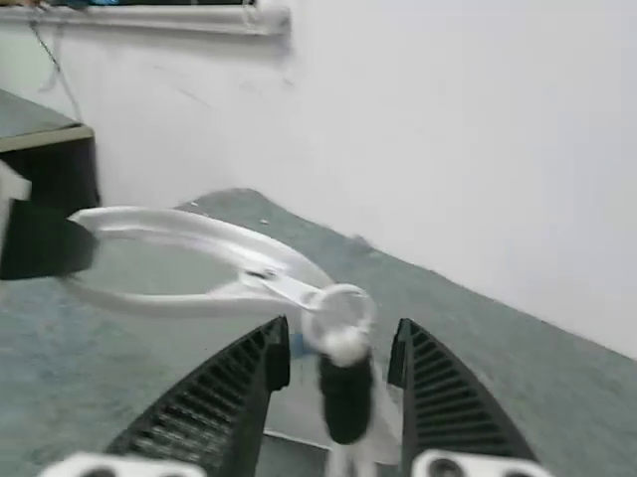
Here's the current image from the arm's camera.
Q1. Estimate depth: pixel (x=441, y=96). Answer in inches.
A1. 17.9 inches

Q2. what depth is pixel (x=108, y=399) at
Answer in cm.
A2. 34.5 centimeters

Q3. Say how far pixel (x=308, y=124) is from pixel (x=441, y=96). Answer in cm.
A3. 20.0 centimeters

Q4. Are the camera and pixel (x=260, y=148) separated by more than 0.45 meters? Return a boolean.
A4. True

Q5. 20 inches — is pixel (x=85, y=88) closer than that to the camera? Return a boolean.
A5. False

